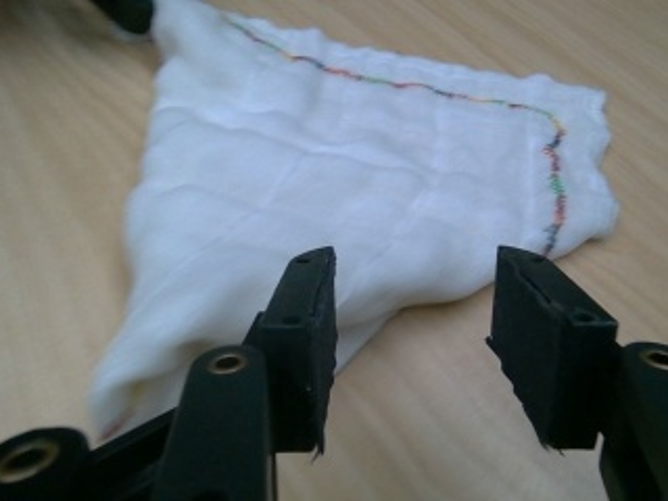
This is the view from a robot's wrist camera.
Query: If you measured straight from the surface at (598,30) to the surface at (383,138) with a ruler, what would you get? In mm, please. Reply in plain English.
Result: The 3D distance between the surface at (598,30) and the surface at (383,138) comes to 195 mm.
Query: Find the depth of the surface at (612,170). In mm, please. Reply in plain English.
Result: The range from the camera to the surface at (612,170) is 216 mm.
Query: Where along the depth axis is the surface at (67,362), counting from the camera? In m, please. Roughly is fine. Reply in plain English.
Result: Along the camera's viewing axis, the surface at (67,362) is 0.16 m out.
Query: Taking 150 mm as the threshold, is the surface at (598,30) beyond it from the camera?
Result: Yes.
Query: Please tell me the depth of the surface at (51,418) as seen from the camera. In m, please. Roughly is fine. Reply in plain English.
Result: In this image, the depth of the surface at (51,418) is roughly 0.15 m.
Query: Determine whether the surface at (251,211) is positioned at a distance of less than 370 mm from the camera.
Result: Yes.
